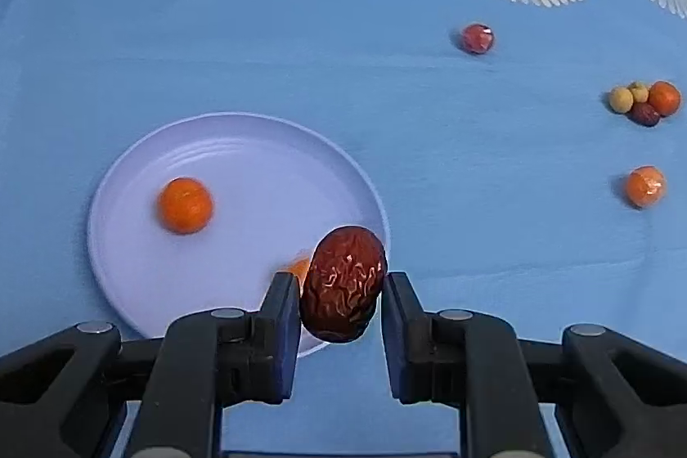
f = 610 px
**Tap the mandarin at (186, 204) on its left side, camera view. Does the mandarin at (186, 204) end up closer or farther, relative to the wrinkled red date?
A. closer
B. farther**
A

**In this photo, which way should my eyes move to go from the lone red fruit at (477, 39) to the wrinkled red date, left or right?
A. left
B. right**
A

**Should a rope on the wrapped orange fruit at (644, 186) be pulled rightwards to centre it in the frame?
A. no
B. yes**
A

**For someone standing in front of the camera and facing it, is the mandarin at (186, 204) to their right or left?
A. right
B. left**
A

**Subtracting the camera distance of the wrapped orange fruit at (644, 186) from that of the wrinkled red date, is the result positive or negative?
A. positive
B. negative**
B

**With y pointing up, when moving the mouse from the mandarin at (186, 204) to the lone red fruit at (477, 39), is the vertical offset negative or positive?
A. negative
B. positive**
B

